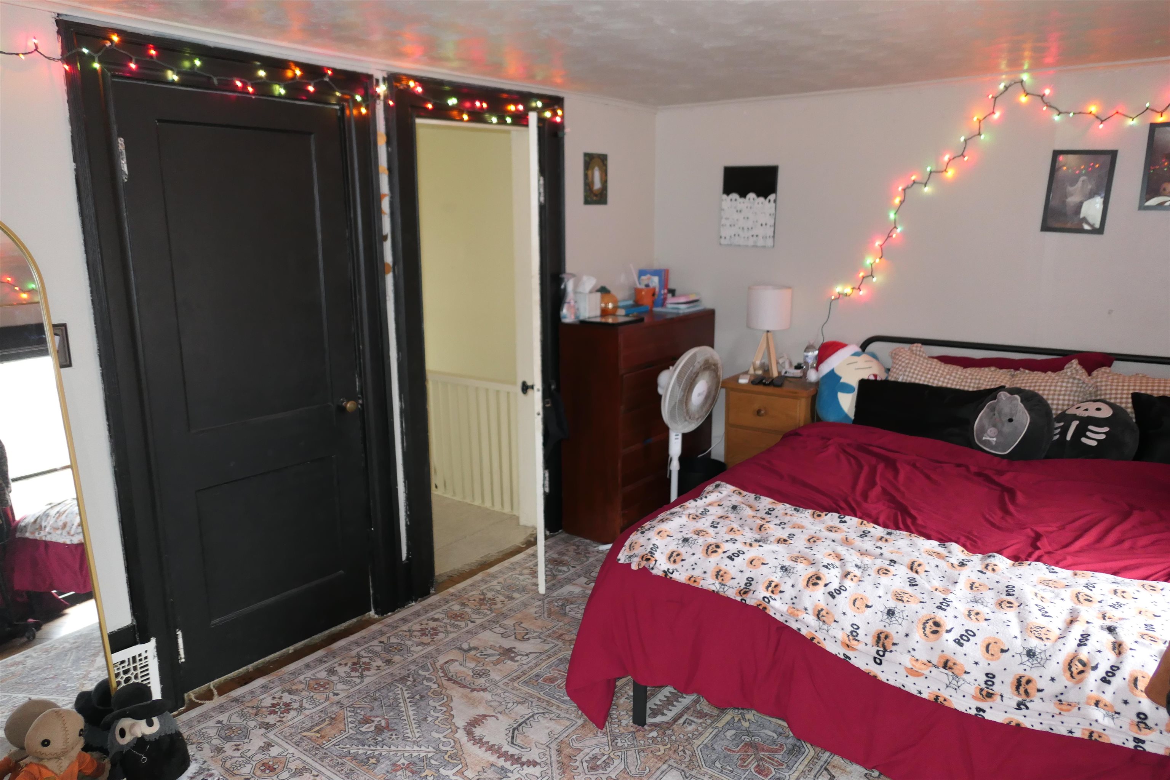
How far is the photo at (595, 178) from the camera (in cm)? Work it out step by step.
Edges: (595, 153), (595, 204)
Actual size ≈ 26.7 cm
Apparent size = 204 − 153 = 51 px
Focal length ≈ 780 px
Distance from the camera = focal length × actual size ÷ apparent size = 780 × 26.7 ÷ 51 = 408.4 cm
